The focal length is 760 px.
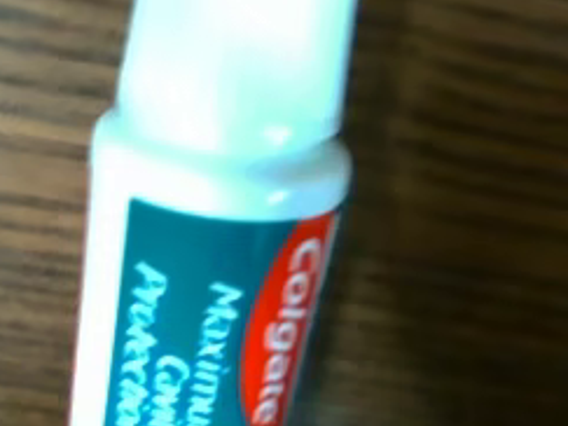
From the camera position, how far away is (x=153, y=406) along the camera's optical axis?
6.4 centimetres

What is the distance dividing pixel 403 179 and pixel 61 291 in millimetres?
39

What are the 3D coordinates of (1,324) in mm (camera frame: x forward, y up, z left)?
(81, -12, 32)

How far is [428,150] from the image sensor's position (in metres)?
0.09

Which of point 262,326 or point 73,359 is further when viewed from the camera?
point 73,359

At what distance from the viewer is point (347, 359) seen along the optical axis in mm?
92

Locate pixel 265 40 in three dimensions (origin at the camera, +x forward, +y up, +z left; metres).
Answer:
(0.057, 0.013, 0.002)

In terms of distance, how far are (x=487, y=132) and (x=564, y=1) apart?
0.56 inches

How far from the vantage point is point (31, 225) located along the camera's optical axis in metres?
0.08

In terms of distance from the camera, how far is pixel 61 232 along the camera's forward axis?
3.12 inches

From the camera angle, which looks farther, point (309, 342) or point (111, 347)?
point (309, 342)

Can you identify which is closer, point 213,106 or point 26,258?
point 213,106

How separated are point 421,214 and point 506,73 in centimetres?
1.6

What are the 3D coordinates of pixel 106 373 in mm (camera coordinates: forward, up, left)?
(63, -14, 15)

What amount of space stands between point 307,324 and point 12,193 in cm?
3.4

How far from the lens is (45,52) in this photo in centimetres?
7.3

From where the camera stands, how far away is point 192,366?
6.2 centimetres

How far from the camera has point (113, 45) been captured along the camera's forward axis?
0.07m

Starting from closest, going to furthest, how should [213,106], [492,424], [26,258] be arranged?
[213,106] → [26,258] → [492,424]

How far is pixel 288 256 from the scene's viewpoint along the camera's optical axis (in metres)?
0.06

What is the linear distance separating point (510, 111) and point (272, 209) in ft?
0.12

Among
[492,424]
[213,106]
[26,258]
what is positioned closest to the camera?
[213,106]
